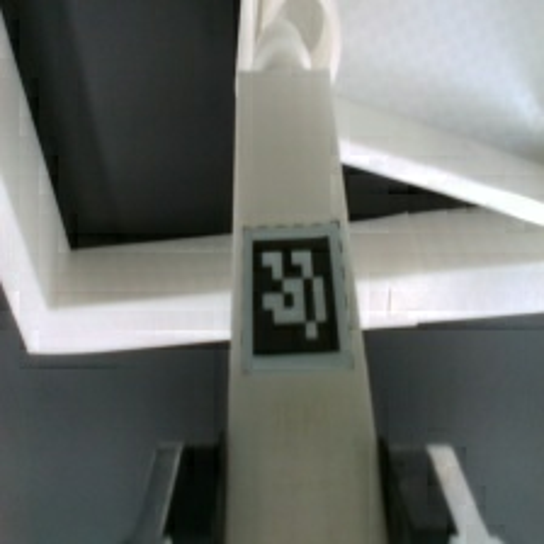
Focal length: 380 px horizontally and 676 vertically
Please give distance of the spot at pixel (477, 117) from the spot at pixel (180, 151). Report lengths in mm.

My estimate is 156mm.

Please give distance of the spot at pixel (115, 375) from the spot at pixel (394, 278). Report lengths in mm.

My estimate is 196mm.

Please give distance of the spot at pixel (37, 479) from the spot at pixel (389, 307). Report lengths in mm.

My estimate is 299mm.

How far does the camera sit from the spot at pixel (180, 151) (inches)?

Its depth is about 8.3in.

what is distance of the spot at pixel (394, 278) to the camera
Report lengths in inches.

Close to 7.9in.

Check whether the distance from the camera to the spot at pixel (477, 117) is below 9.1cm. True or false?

false

